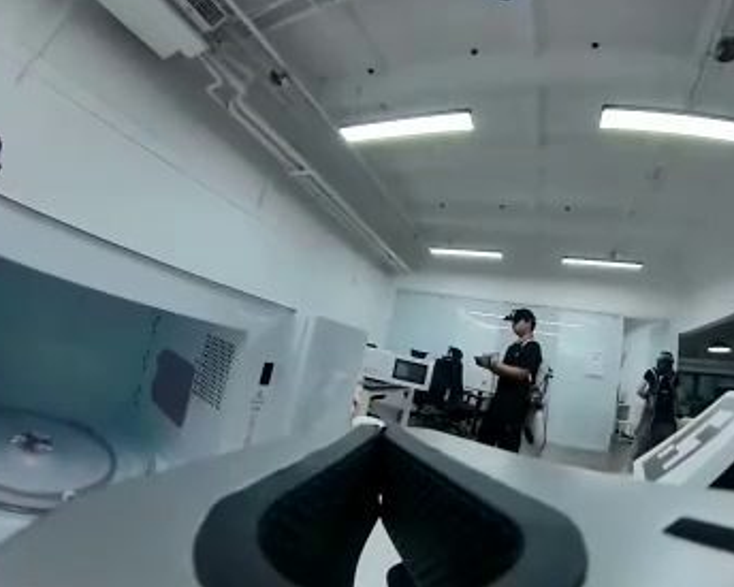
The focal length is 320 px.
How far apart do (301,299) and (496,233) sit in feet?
11.890

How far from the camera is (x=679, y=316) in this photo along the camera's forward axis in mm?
4053

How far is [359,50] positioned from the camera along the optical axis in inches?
100.48

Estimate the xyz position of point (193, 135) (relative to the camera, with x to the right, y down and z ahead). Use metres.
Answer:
(-1.624, -1.443, 2.593)

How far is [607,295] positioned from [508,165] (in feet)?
9.808

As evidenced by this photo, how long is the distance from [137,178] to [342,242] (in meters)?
3.092

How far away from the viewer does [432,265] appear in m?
6.081

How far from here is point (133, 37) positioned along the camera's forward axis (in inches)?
71.95

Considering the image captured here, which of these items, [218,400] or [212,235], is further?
[212,235]

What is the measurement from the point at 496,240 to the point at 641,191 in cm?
263.3

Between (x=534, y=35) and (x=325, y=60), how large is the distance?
6.428 ft

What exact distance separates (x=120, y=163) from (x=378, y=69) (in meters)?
2.487

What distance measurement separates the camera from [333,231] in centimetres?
473.6

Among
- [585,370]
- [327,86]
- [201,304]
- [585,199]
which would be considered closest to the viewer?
[201,304]

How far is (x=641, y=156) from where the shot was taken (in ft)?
9.151

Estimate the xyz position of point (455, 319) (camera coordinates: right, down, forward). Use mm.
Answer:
(1597, 472, 5686)

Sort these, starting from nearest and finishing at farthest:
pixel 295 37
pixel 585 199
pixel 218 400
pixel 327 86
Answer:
pixel 218 400 → pixel 295 37 → pixel 327 86 → pixel 585 199

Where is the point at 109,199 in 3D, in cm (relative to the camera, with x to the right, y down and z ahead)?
(-202.2, -70.8, 209.4)

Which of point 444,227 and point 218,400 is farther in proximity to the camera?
point 444,227

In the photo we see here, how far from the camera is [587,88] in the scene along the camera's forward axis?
2258 mm

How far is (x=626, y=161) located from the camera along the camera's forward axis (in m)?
2.946

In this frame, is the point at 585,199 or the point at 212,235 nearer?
the point at 212,235

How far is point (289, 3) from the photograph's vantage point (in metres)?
2.005
